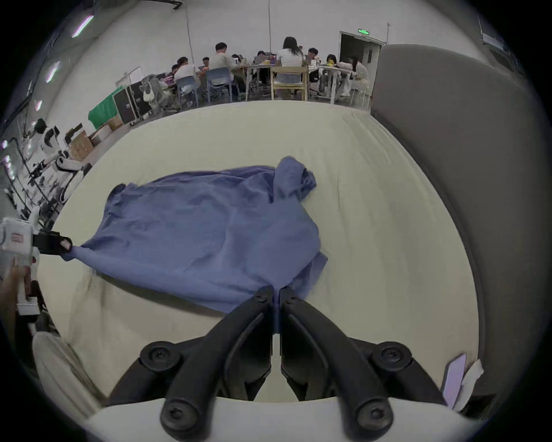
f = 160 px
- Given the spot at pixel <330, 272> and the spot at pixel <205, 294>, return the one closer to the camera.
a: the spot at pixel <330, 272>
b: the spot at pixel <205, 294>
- b
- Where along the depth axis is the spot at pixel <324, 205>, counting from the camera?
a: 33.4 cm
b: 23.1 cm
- a
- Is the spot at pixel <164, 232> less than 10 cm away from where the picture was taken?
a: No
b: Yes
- a
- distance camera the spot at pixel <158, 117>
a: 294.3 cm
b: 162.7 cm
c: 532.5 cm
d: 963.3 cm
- a
